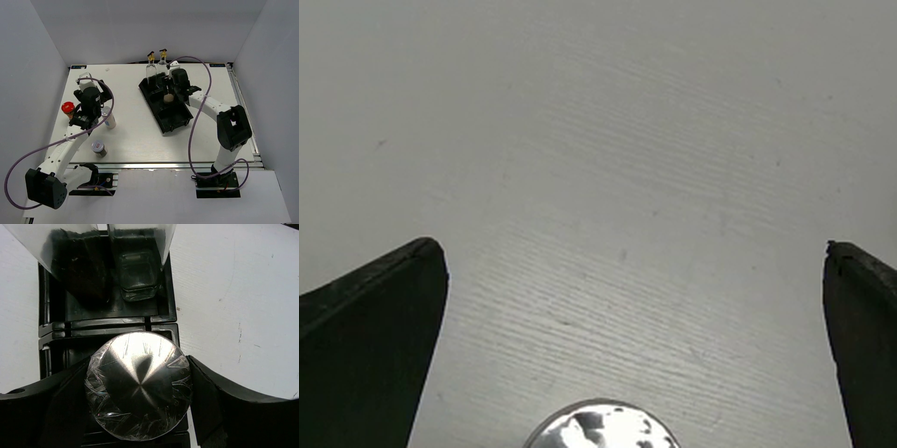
(1) How far away does the spot at pixel [669, 83] sit from the point where this was shot?
Solution: 44 cm
(2) Can you estimate how far the spot at pixel [341, 196] is from the spot at pixel [313, 438]?
Solution: 31 cm
(3) What's the range from the camera to the spot at pixel [341, 196]?
Solution: 39 cm
(4) How far does the camera sit from the spot at pixel [313, 438]?
Solution: 10 cm
(5) So how far away from us is the spot at pixel [623, 274] in this picture?
Solution: 39 cm
(6) For this image, determine the depth of the spot at pixel [528, 99].
Solution: 42 cm
